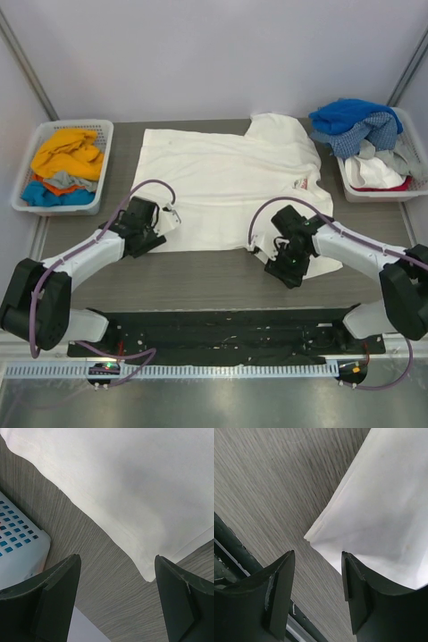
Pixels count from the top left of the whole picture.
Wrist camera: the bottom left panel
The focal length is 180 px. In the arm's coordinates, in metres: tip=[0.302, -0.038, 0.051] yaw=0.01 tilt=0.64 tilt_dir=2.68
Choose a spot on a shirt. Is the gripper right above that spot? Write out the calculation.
Shirt: at (157, 486)
Going straight down, the gripper lands at: (137, 536)
Error right in the image ≈ 0.013 m
Error up in the image ≈ 0.053 m
Image right, in the arm's axes = (cos(yaw), sin(yaw)) = (cos(0.01), sin(0.01)) = (1.000, 0.010)
Image up, in the arm's axes = (-sin(yaw), cos(yaw)) = (-0.010, 1.000)
Move = error right × image right + error up × image up = 0.013 × (1.000, 0.010) + 0.053 × (-0.010, 1.000) = (0.012, 0.053) m
New position = tip + move = (0.302, -0.038) + (0.012, 0.053) = (0.314, 0.015) m
Distance to move = √(0.012² + 0.053²) = 0.054 m
Lined up (within 0.02 m)? 0.054 ≥ 0.02, so no
